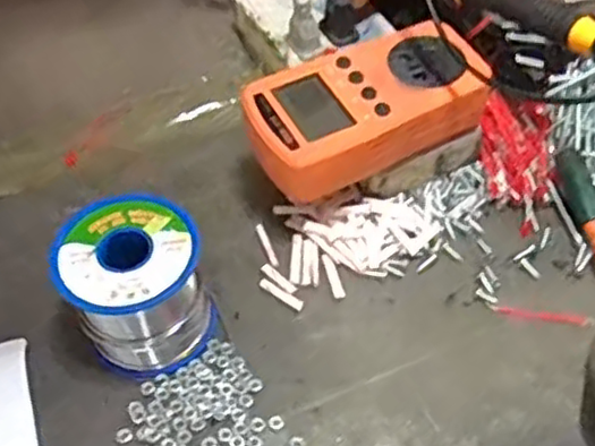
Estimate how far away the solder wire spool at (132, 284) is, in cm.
36.0
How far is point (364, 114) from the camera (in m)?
0.386
